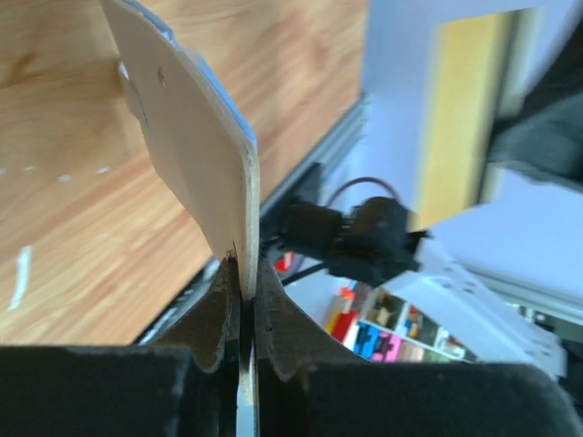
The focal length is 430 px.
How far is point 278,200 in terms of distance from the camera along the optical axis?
0.480 m

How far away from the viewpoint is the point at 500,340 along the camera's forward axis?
440 millimetres

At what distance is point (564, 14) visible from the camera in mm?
538

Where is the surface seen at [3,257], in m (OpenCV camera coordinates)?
(-0.137, 0.019, 0.189)

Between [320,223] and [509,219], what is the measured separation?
15.48 inches

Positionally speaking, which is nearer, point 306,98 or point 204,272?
point 204,272

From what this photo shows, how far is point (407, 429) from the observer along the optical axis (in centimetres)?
3.2

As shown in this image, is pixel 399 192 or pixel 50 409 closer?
pixel 50 409

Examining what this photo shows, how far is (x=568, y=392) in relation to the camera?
44.1cm

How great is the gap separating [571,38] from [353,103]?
430 millimetres

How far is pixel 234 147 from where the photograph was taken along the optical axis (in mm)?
103

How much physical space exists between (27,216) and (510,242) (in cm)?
72.5

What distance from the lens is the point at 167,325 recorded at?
1.124 feet

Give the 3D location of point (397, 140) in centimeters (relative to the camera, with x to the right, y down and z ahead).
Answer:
(17.3, -12.9, 72.6)

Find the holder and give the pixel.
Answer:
(191,144)

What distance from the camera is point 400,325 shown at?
4347 mm

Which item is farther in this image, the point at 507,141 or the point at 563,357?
the point at 563,357

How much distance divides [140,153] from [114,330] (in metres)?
0.124
